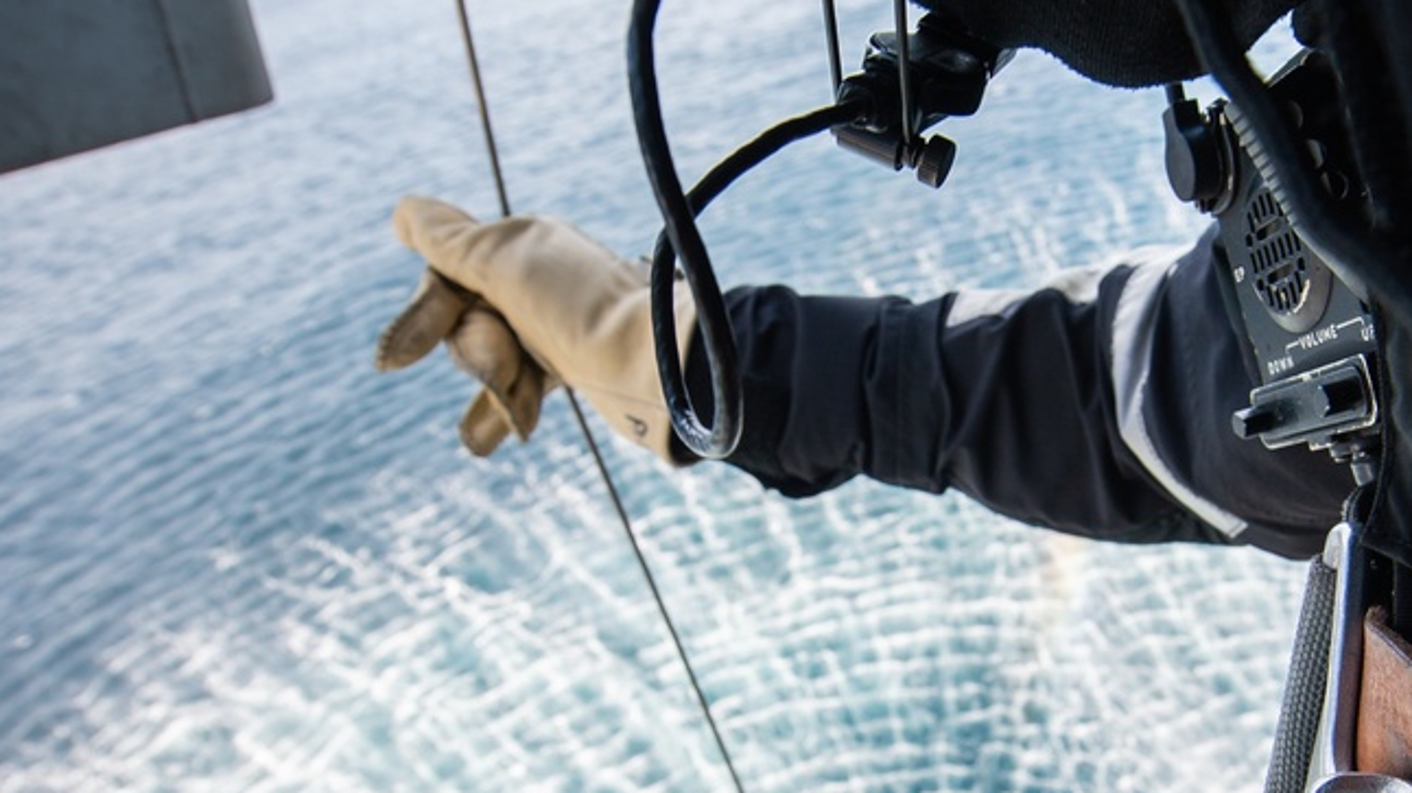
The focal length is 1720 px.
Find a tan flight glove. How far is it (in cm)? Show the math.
Pixel: (532, 322)
Endpoints: (392, 223), (676, 446)
Span in pixels = √((676 - 392)² + (446 - 223)²) = 361 px
Real span ≈ 19.7 cm
Distance from the camera = focal length · real span / span in pixels = 1720 · 19.7 / 361 = 93.9 cm
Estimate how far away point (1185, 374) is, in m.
0.762
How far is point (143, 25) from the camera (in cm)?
64.5
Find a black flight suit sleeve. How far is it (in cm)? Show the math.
Pixel: (1030, 407)
Endpoints: (742, 361), (1338, 472)
Span in pixels = √((1338 - 742)² + (472 - 361)²) = 606 px
Real span ≈ 29.4 cm
Distance from the camera = focal length · real span / span in pixels = 1720 · 29.4 / 606 = 83.4 cm
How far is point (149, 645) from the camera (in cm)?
134.0
